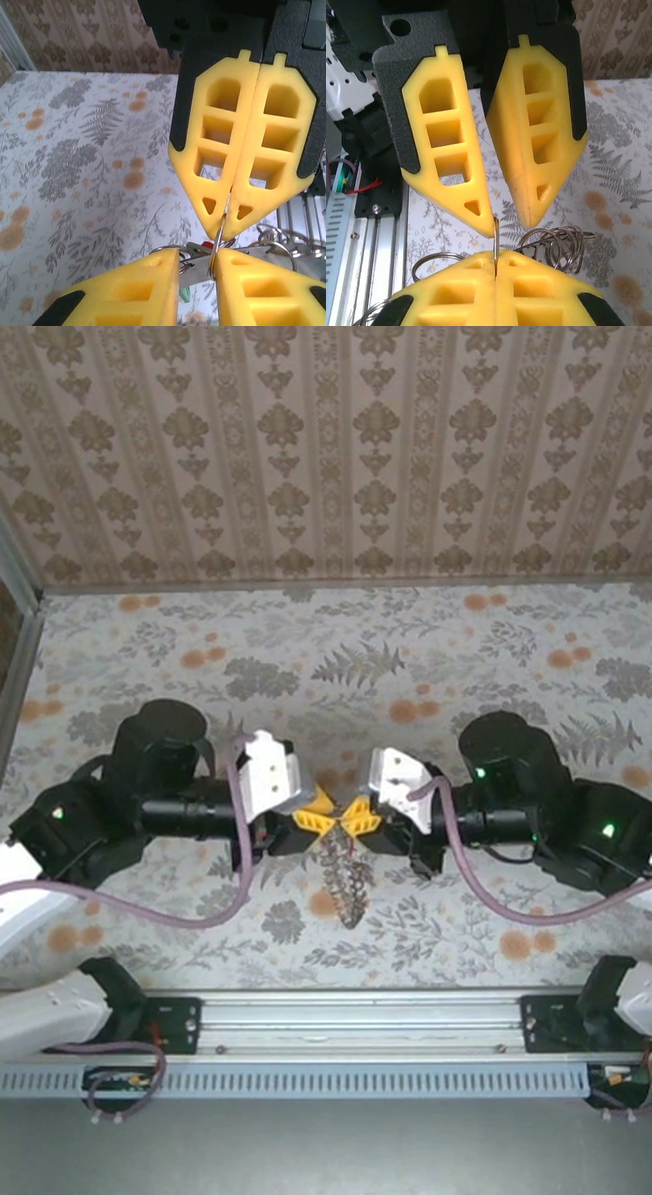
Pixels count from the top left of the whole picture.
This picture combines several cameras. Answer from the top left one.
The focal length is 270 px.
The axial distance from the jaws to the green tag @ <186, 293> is 7.0 in.
